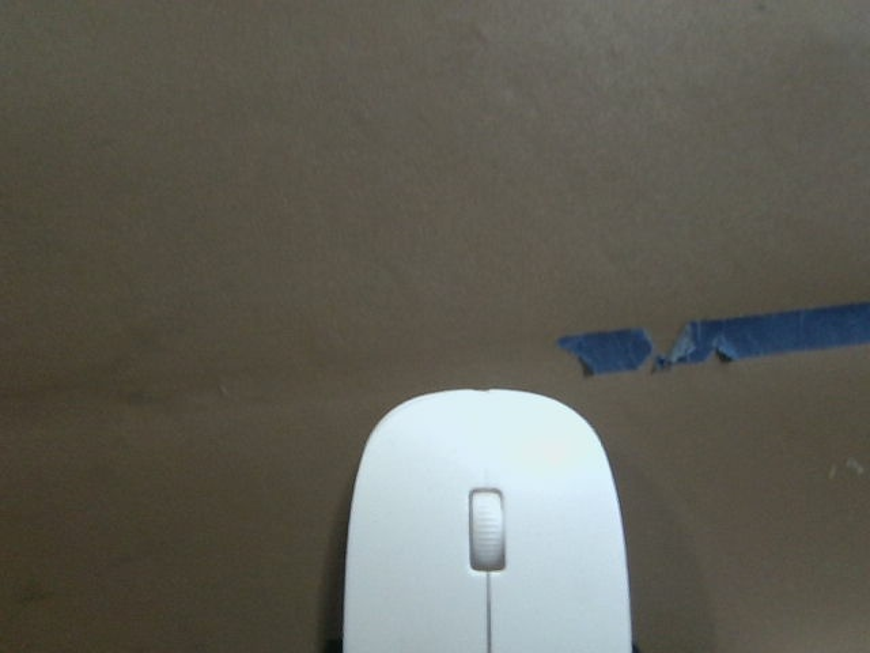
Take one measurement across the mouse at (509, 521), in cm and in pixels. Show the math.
Real size ≈ 5.6 cm
Edge pixels: (350, 521), (620, 521)
Size in pixels = 620 - 350 = 270 px
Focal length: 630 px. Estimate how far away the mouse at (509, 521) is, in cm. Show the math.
Distance = focal length × real size / size in pixels = 630 × 5.6 / 270 = 13.1 cm
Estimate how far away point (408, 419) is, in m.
0.136
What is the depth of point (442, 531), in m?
0.130
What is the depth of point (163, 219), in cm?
15.4
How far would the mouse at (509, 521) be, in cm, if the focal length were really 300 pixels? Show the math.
Distance = focal length × real size / size in pixels = 300 × 5.6 / 270 = 6.2 cm
